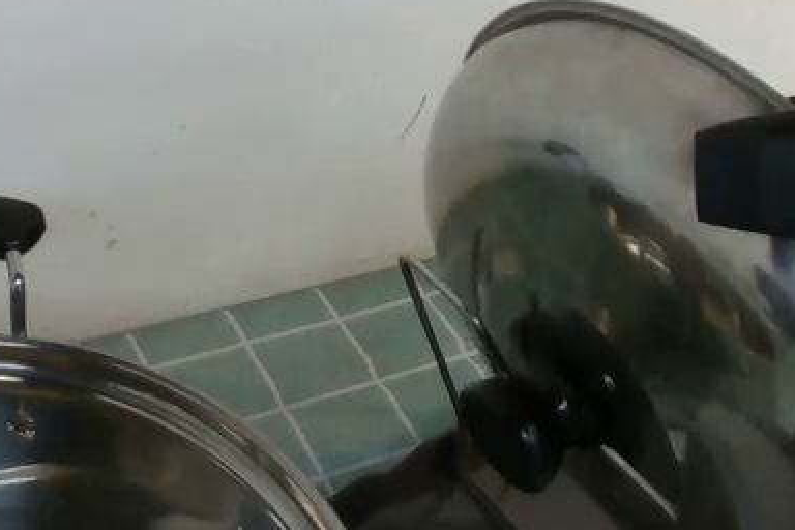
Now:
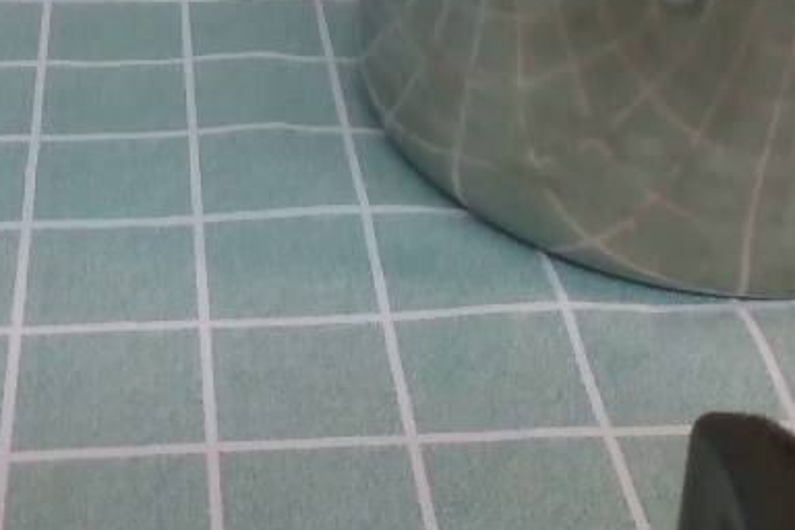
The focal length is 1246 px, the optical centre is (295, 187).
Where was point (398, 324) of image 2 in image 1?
out of view
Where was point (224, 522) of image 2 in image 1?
out of view
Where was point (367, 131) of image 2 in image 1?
out of view
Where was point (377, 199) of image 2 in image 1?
out of view
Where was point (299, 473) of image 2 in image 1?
out of view
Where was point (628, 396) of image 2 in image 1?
out of view
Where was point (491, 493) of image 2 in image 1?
out of view
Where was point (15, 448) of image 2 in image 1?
out of view
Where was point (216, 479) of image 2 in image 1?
out of view
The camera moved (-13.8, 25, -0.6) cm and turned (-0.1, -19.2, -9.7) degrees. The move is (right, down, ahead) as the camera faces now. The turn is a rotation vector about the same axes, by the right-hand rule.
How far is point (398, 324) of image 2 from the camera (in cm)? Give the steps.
Match in image 1: out of view, so can't triangulate
Depth by eye ≈ 34.3 cm
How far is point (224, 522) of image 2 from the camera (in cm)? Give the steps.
Match in image 1: out of view, so can't triangulate
Depth by eye ≈ 29.1 cm
